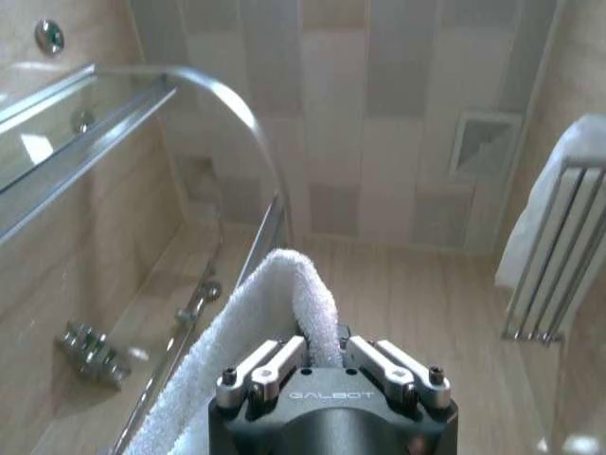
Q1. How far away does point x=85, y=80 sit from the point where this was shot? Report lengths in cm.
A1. I'd estimate 133.5 cm.

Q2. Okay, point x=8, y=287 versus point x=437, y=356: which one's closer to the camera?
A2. I'd say point x=8, y=287.

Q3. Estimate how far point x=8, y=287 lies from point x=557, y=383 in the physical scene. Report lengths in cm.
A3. Roughly 201.9 cm.

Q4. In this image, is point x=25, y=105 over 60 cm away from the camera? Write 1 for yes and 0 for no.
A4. 1

